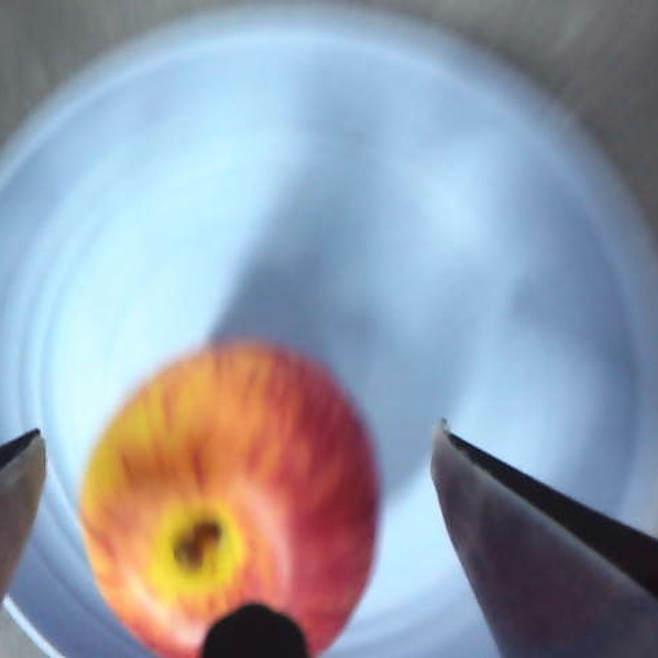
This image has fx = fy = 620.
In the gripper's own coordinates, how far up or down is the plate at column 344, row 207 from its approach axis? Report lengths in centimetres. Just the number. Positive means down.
-4.0

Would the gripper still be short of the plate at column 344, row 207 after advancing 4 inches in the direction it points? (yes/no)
no

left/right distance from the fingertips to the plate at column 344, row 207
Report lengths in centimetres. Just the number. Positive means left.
-2.9

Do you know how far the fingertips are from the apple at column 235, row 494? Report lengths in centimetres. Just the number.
1.0

